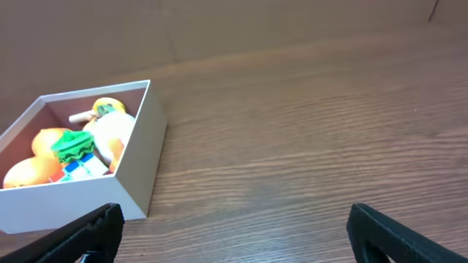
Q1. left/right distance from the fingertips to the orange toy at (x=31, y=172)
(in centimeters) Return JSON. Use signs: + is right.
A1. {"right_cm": -24.8}

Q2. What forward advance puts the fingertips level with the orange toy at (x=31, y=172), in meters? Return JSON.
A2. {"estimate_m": 0.169}

